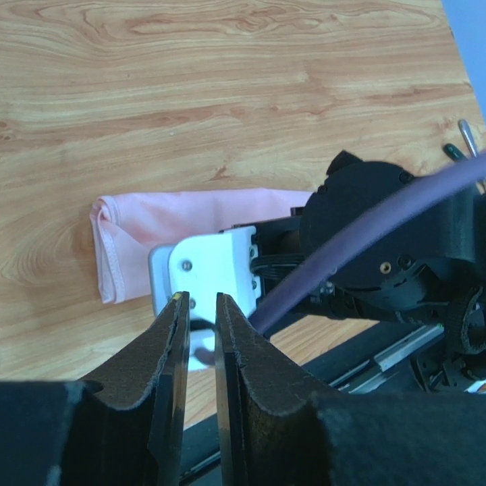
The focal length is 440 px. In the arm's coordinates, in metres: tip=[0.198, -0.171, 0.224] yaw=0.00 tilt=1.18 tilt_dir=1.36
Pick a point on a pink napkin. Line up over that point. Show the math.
Pink napkin: at (140, 220)
Where the gripper would land: (75, 333)
Offset right in the image ≈ 0.046 m
Offset up in the image ≈ 0.097 m
Image right, in the arm's axes = (cos(yaw), sin(yaw)) = (cos(0.00), sin(0.00)) = (1.000, 0.000)
Image up, in the arm's axes = (-sin(yaw), cos(yaw)) = (0.000, 1.000)
Move = offset right × image right + offset up × image up = 0.046 × (1.000, 0.000) + 0.097 × (0.000, 1.000) = (0.046, 0.097) m
New position = tip + move = (0.198, -0.171) + (0.046, 0.097) = (0.244, -0.074) m
Distance to move = √(0.046² + 0.097²) = 0.107 m
Lined up before the move (within 0.02 m)? 0.107 ≥ 0.02, so no
